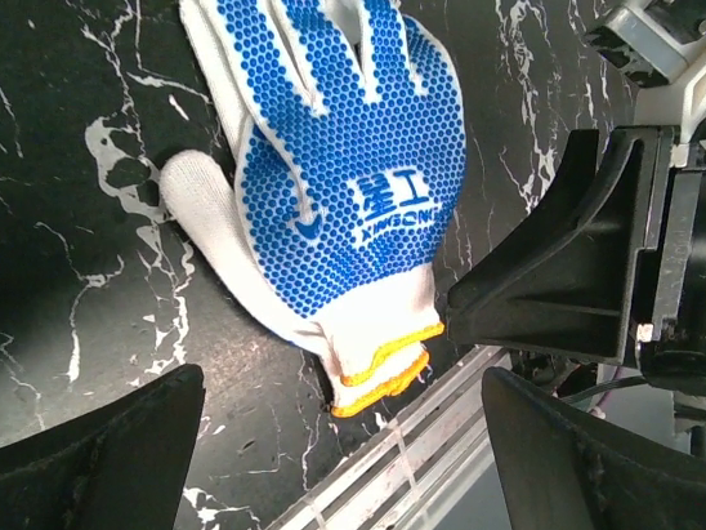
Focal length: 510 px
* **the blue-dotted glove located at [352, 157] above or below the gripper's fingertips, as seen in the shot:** above
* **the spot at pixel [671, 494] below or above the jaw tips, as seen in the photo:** below
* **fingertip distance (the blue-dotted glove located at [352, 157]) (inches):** 4.5
